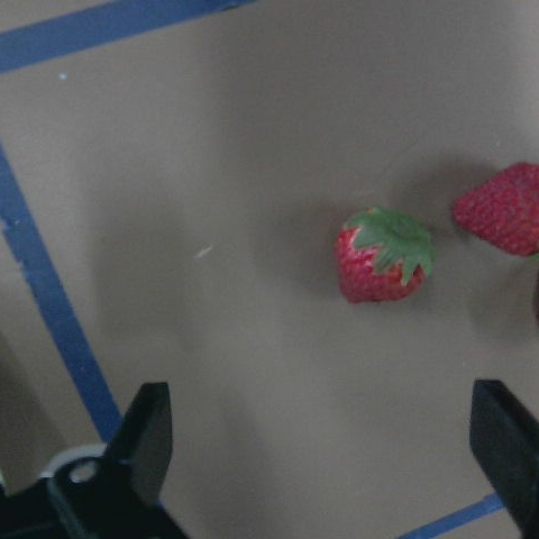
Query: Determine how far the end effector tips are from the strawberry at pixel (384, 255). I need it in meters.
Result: 0.047 meters, roughly.
